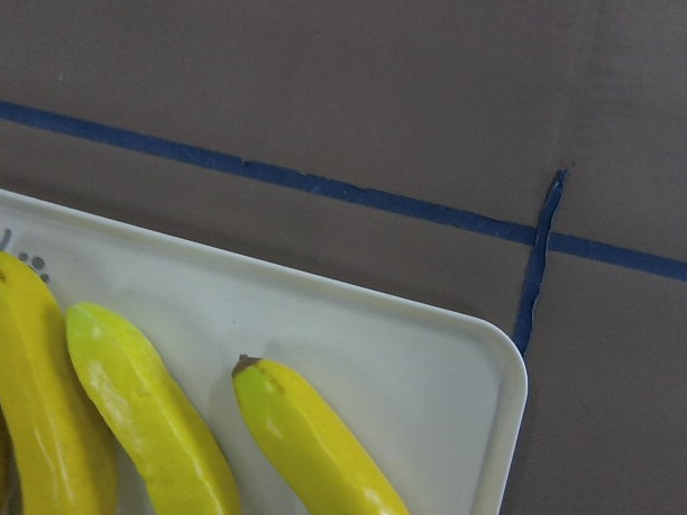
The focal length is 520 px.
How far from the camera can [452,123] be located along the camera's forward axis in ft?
0.93

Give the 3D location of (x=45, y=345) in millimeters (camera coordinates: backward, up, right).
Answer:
(-256, -43, -145)

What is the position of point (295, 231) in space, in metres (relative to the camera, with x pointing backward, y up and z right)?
(-0.282, 0.014, -0.026)

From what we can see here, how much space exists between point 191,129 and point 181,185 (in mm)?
31

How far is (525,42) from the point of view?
0.935ft

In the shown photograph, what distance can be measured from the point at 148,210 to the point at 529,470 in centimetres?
24.6

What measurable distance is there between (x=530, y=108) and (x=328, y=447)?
0.673ft

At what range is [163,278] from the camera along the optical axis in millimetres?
280

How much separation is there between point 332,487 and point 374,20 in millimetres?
241

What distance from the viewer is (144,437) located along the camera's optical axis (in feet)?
0.82

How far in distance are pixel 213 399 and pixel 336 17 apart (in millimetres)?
218

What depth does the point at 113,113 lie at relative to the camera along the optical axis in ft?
0.94

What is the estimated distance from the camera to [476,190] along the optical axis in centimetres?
28.2

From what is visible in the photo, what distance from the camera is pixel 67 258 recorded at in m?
0.28

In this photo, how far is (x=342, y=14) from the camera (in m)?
0.29

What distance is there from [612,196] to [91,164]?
28.3 centimetres

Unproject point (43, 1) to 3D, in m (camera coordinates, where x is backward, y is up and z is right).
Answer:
(-0.290, 0.142, -0.167)

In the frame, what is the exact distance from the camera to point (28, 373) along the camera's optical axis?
0.25 metres
